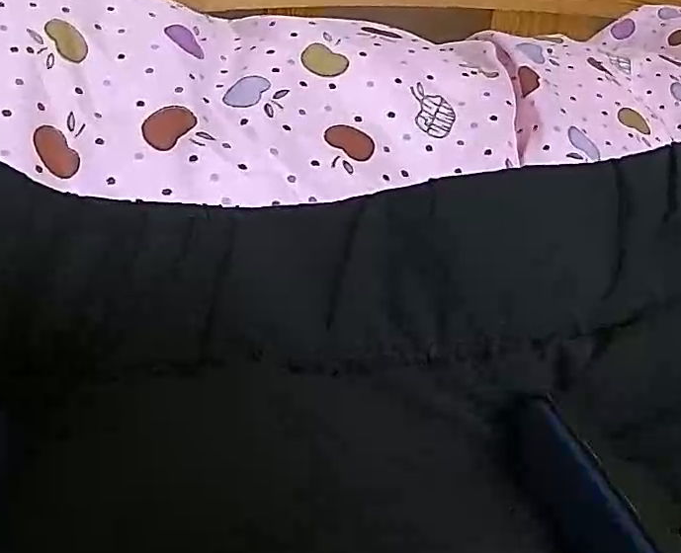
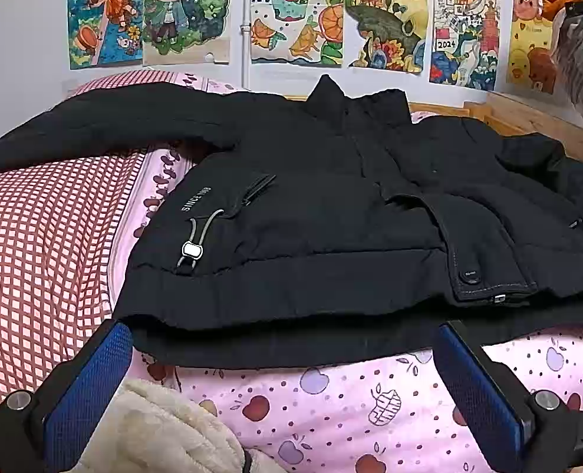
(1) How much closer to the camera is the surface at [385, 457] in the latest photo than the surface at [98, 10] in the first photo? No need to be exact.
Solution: 1 in
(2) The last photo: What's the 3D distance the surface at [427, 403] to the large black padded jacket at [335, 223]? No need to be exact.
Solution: Approx. 5 in
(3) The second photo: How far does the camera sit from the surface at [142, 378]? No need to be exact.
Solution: Approx. 10 in
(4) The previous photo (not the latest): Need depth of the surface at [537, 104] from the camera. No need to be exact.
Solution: Approx. 10 in
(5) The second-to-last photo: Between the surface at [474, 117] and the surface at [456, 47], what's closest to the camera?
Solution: The surface at [474, 117]
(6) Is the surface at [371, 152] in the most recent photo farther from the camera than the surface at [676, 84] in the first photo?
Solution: Yes
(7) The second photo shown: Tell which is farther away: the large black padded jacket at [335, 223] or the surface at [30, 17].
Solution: The surface at [30, 17]
